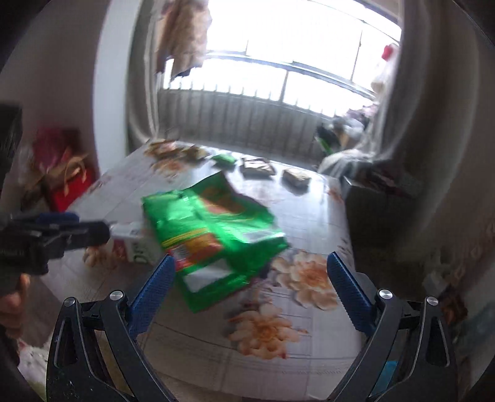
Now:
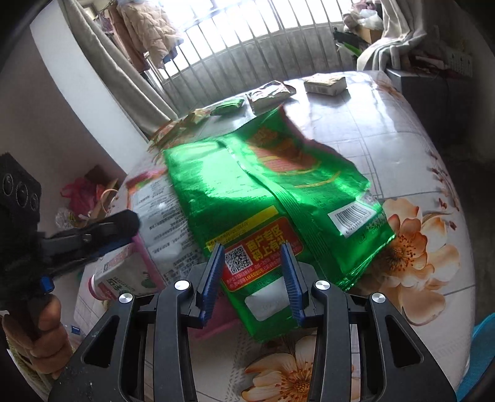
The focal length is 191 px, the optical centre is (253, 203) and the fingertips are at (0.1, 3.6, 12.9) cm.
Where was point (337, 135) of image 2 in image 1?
[293, 214]
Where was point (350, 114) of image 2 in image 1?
[304, 203]
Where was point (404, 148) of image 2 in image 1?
[329, 232]
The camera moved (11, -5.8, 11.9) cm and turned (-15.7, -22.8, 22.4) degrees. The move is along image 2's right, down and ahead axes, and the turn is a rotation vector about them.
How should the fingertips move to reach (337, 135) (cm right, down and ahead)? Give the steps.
Match in image 1: (293, 214)
Lens distortion: too large to triangulate
Depth by eye ≈ 22.2 cm
Right of the camera ≈ 11.1 cm
Down from the camera ≈ -9.0 cm
Offset = (right, down, depth) - fingertips = (11.1, -9.0, 22.2) - (0.1, 3.6, 12.9) = (11.0, -12.6, 9.3) cm
Between the fingers? no
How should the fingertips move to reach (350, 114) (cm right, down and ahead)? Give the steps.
Match in image 1: (304, 203)
Lens distortion: too large to triangulate
Depth by eye ≈ 23.9 cm
Right of the camera ≈ 14.7 cm
Down from the camera ≈ -13.6 cm
Offset = (right, down, depth) - fingertips = (14.7, -13.6, 23.9) - (0.1, 3.6, 12.9) = (14.6, -17.2, 11.0) cm
Between the fingers? no
